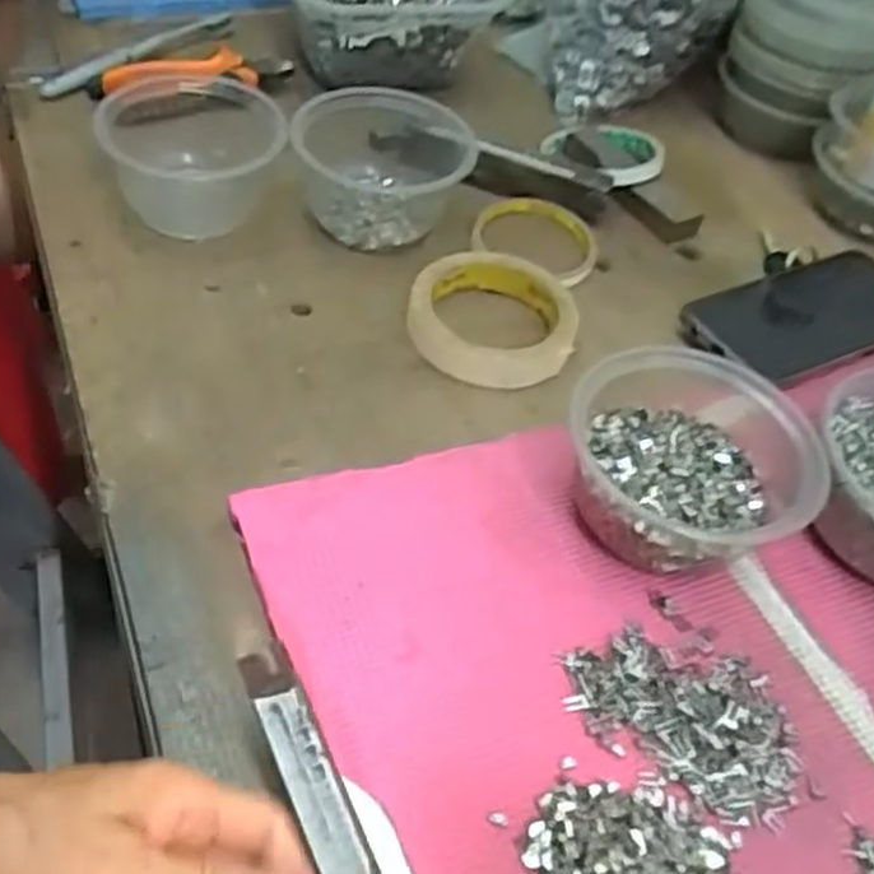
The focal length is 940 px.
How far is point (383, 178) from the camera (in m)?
0.60
